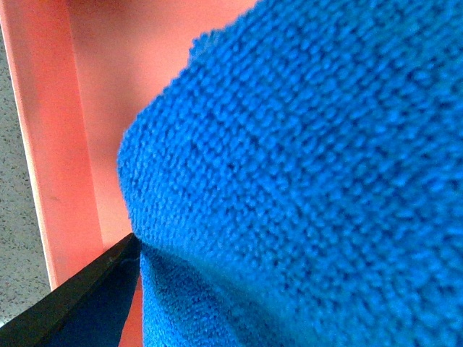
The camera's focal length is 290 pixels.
| TCP lateral offset to the blue towel at x=291, y=173 | Right: 0.5 centimeters. |
| the blue towel at x=291, y=173 up/down from approach axis (gripper frame) | Up: 4.0 centimeters. |
